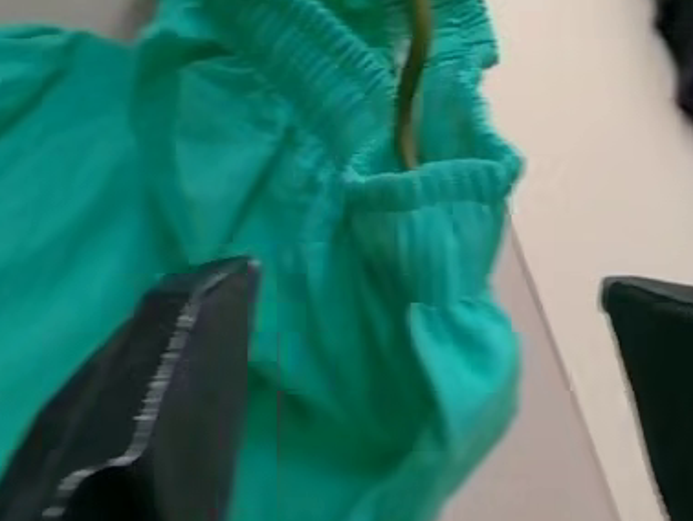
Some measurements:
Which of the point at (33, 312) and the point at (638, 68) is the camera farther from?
point at (638, 68)
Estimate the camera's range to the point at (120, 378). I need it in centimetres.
6.8
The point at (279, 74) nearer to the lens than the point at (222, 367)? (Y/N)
N.
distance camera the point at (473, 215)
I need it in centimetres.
13.0
